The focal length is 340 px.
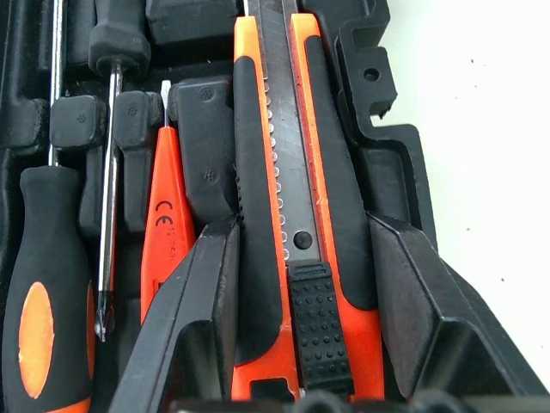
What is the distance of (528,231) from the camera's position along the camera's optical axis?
0.115 m

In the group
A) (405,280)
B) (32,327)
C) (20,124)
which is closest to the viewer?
(405,280)

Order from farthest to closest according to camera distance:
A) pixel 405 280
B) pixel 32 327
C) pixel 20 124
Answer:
pixel 20 124
pixel 32 327
pixel 405 280

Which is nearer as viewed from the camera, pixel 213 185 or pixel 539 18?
pixel 213 185

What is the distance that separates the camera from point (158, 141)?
0.112 metres

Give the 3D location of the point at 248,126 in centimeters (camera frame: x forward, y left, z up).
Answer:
(10.5, 0.8, 2.6)

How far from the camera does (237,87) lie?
4.30 inches

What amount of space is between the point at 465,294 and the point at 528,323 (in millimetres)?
66

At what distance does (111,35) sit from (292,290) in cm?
10.7

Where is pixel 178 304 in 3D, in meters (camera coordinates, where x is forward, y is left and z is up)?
(0.065, 0.018, -0.018)

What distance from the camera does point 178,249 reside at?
0.099m

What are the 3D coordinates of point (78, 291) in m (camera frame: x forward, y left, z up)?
(0.104, 0.061, -0.025)

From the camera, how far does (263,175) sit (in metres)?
0.101

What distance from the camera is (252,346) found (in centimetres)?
8.7

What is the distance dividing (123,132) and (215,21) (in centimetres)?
5.3

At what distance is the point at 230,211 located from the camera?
103mm

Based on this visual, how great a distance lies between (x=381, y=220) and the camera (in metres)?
0.093

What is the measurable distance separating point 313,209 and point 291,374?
0.045 meters

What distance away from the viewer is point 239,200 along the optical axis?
103 mm

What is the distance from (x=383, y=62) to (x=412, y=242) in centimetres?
5.9

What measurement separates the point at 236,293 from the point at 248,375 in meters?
0.021

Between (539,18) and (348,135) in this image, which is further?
(539,18)

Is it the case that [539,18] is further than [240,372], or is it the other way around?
[539,18]
